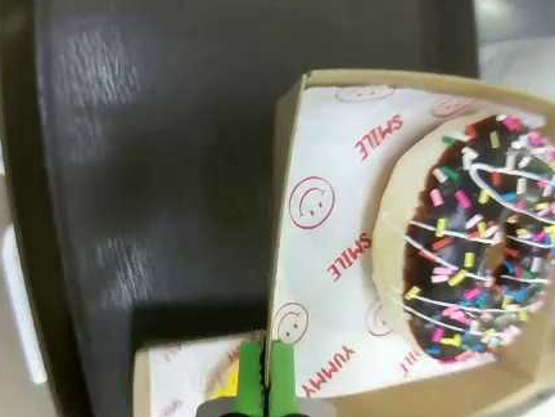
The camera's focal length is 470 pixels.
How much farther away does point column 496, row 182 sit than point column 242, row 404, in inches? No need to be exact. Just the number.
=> 1
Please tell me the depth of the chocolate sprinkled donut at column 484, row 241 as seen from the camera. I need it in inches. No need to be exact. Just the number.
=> 5
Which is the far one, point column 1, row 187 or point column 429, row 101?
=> point column 1, row 187
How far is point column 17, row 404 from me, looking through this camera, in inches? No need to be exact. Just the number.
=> 16
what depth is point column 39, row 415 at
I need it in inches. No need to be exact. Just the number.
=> 16
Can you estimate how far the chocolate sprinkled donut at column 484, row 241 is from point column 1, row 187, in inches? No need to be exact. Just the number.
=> 15
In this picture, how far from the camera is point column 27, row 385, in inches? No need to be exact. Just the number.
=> 16
